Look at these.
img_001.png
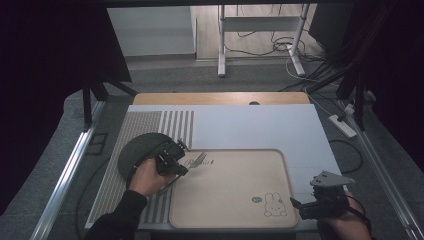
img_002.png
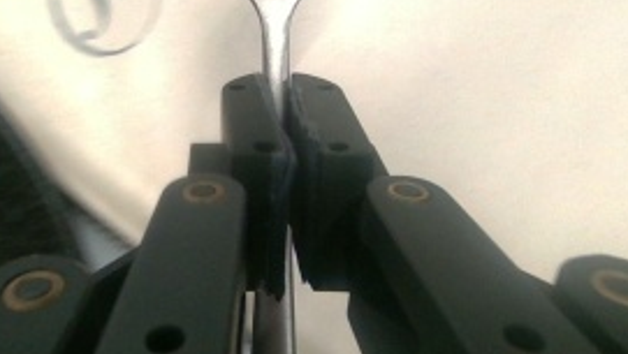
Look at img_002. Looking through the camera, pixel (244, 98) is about 106 mm away.
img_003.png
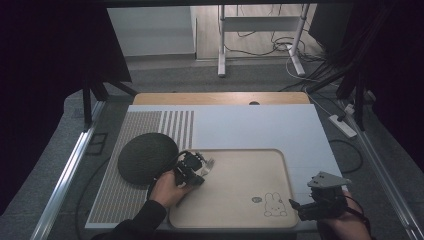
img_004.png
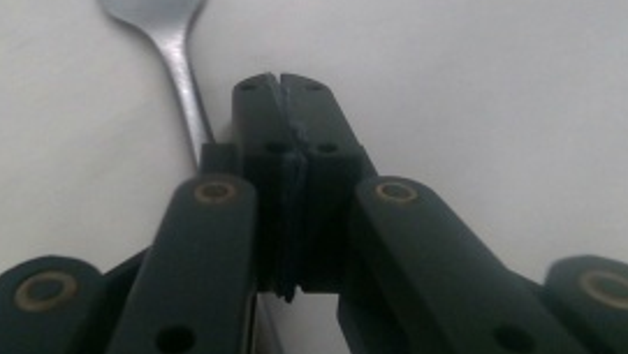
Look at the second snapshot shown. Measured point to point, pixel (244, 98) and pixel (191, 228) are 42 mm apart.
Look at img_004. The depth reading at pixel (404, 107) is 118 mm.
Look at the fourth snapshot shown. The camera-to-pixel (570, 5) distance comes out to 128 mm.
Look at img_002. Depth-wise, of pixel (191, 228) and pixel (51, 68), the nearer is pixel (191, 228).
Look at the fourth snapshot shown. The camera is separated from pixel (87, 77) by 98 mm.
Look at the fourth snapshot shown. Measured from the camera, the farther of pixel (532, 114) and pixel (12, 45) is pixel (532, 114).
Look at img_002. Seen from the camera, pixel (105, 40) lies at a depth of 132 mm.
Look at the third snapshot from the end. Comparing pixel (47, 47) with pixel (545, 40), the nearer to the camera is pixel (47, 47).
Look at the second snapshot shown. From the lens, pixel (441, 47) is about 157 mm away.
